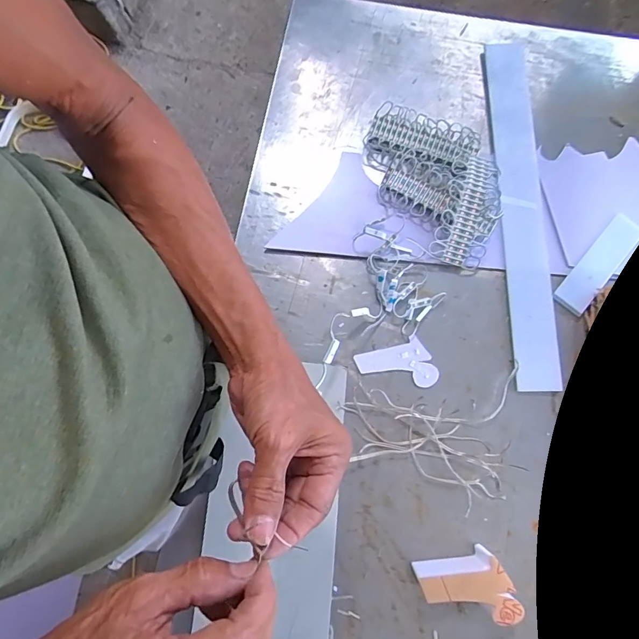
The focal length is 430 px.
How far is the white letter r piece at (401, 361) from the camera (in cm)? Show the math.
Edge pixels: (356, 367), (436, 367)
Real size ≈ 9.2 cm
Size in the image = 436 - 356 = 80 px
Depth = focal length · real size / size in the image = 430 · 9.2 / 80 = 49.4 cm
